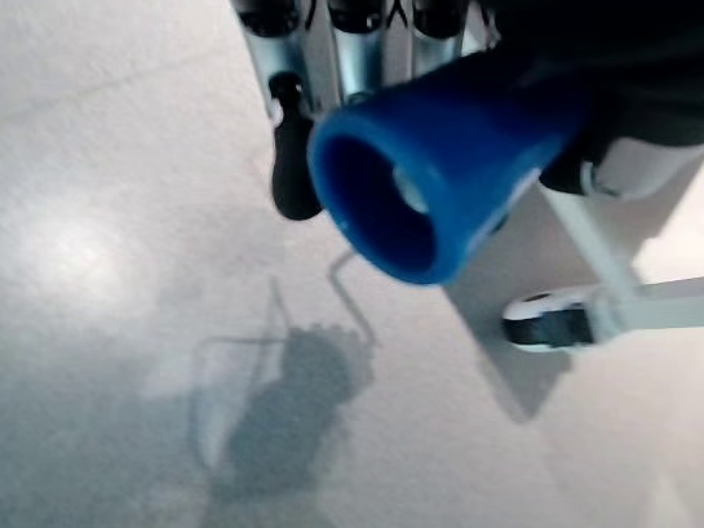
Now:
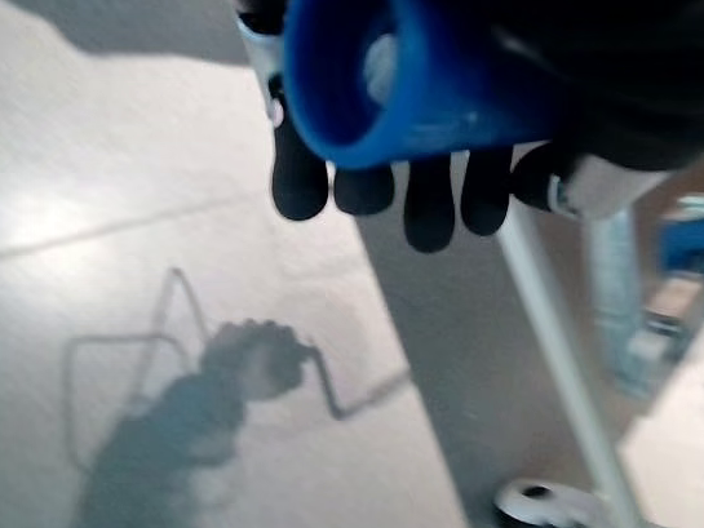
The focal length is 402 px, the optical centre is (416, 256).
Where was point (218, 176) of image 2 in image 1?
[103, 28]
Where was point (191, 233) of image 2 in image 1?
[89, 86]
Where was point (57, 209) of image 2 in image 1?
out of view
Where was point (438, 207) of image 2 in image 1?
moved
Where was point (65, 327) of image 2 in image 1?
out of view
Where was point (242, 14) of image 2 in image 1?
on the gripper
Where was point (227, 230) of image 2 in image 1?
[128, 80]
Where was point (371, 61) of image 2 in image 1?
moved
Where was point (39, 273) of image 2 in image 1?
out of view
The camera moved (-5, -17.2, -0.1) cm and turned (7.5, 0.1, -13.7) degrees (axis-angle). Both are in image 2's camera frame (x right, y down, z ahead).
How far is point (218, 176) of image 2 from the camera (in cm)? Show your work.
Match in image 1: (103, 28)
Lens distortion: small
With the camera's turn undone = (103, 28) rotated by (-7.5, -0.1, 13.7) degrees = (177, 31)
Shift in y = 31 − 176 = -145 px
Pixels from centre = 31 − 256 = -225 px
Depth = (focal length × move down − pixels from centre × move ahead) / shift = (402 × (-17.2) − (-225) × (-0.1)) / (-145) = (-6914.4 − 22.5) / (-145) = -6936.9 / (-145) = 47.8 cm
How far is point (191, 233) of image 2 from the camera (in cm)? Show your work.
Match in image 1: (89, 86)
Lens distortion: small
With the camera's turn undone = (89, 86) rotated by (-7.5, -0.1, 13.7) degrees = (147, 77)
Shift in y = 77 − 233 = -156 px
Pixels from centre = 77 − 256 = -179 px
Depth = (focal length × move down − pixels from centre × move ahead) / shift = (402 × (-17.2) − (-179) × (-0.1)) / (-156) = (-6914.4 − 17.9) / (-156) = -6932.3 / (-156) = 44.4 cm
